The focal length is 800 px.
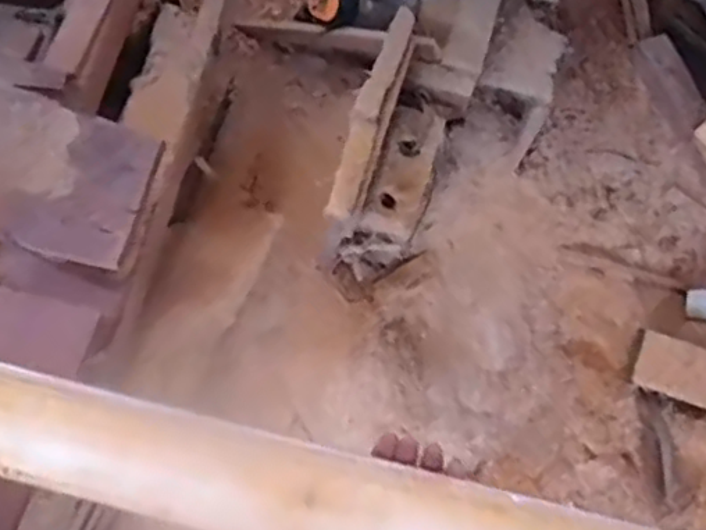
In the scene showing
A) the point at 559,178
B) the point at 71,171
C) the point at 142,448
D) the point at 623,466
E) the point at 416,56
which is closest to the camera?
the point at 142,448

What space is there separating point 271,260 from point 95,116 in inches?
13.23

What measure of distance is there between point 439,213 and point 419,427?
33.4cm

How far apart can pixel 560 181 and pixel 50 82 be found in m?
0.818

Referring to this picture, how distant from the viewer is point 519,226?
1.300 m

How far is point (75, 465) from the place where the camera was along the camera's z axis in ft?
1.773

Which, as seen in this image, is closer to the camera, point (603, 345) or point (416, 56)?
point (416, 56)

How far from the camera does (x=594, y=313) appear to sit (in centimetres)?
128.6

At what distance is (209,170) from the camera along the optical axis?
1.103 m

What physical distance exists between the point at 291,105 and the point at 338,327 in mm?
333

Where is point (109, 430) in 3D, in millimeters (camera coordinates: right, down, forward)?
(-157, 105, 547)

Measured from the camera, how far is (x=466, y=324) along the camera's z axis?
1.301m

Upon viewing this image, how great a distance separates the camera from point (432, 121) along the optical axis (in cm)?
108.4

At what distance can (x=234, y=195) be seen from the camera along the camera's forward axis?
1124 millimetres

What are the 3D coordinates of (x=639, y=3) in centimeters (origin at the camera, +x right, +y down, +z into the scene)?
(52.0, -47.2, 139.1)

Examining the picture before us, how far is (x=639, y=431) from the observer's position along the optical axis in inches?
48.72

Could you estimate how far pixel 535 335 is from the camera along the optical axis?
1298 millimetres

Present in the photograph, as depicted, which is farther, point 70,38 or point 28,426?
point 70,38

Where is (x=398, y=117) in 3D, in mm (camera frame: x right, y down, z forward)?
(62, -201, 1077)

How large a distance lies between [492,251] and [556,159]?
0.199m

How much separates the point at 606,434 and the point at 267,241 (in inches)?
23.09

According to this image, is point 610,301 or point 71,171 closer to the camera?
point 71,171

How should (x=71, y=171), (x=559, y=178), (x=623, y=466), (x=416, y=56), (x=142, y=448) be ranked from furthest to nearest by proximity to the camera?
(x=559, y=178), (x=623, y=466), (x=416, y=56), (x=71, y=171), (x=142, y=448)
